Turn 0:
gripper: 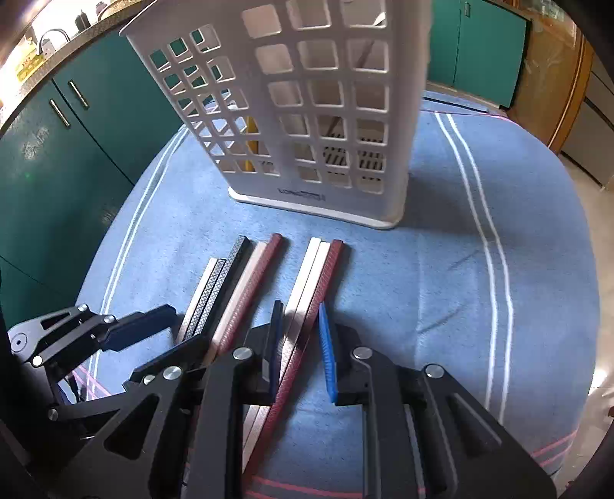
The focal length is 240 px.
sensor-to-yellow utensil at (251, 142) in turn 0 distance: 125 millimetres
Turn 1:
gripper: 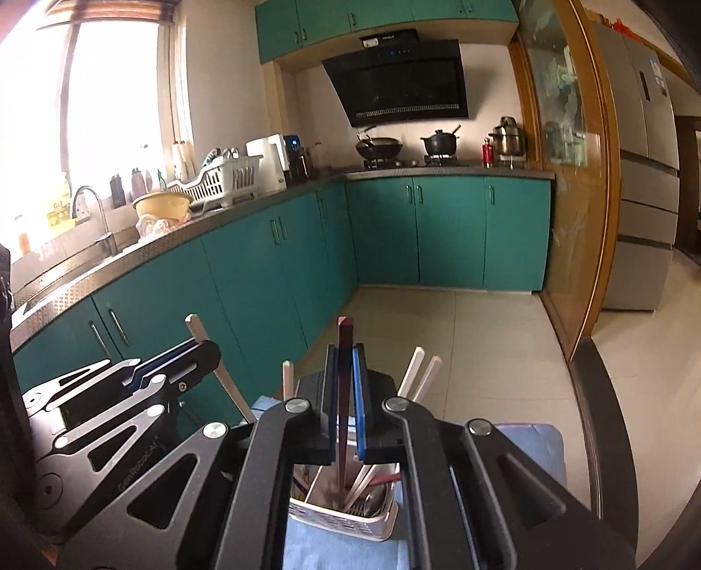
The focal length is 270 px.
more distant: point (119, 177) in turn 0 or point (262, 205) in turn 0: Point (119, 177) in turn 0
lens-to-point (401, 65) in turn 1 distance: 1314 millimetres
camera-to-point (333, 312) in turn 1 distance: 1574 millimetres
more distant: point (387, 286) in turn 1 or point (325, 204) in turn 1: Point (387, 286) in turn 1
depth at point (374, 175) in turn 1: 1531 millimetres
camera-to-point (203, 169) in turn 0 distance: 215 millimetres
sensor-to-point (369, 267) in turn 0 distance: 141 millimetres
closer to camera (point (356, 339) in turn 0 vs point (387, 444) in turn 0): Point (387, 444) in turn 0
